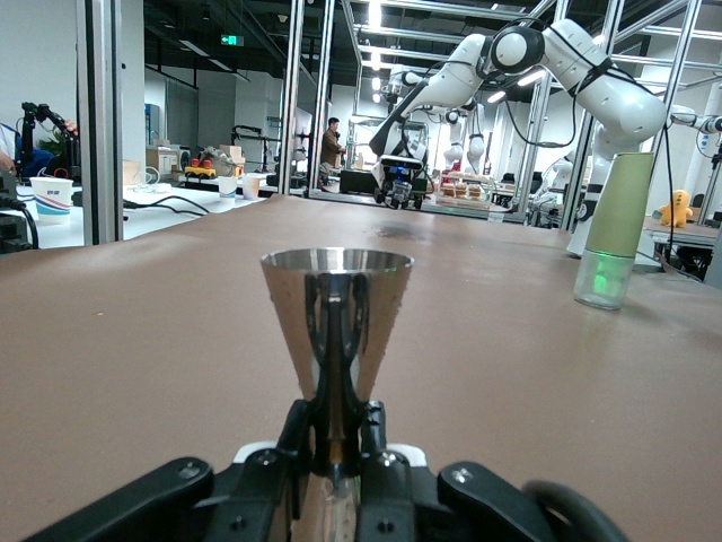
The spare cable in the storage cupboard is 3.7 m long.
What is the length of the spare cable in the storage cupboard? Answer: 3.7 m
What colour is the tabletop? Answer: Brown
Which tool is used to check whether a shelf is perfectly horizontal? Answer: A spirit level
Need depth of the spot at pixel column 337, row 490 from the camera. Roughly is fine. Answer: Roughly 14 cm
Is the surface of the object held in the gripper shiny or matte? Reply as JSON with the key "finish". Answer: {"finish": "shiny"}
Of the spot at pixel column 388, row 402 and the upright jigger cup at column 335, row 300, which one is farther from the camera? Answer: The spot at pixel column 388, row 402
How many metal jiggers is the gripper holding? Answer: One
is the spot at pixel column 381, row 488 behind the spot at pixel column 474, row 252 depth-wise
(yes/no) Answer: No
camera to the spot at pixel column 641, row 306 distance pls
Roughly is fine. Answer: Roughly 71 cm
